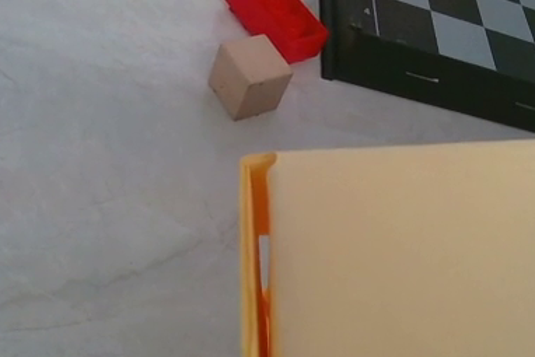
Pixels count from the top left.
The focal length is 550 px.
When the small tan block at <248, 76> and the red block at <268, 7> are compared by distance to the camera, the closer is the small tan block.
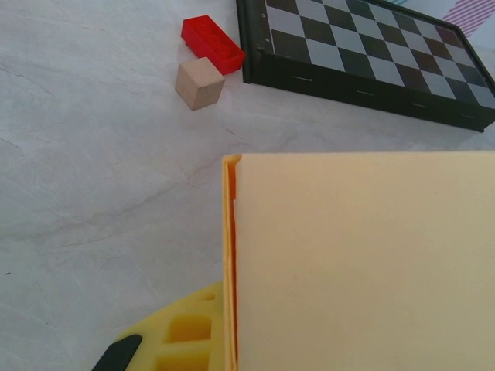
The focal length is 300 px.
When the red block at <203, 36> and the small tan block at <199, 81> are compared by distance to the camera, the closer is the small tan block.
